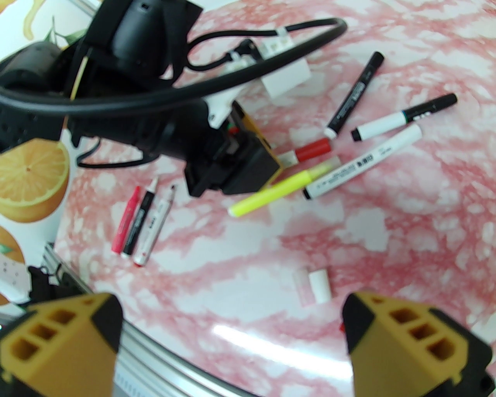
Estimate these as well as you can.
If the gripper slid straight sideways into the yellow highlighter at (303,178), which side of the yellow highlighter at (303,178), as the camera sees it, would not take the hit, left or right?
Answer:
Right.
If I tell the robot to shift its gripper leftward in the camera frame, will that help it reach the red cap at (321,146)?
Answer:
No.
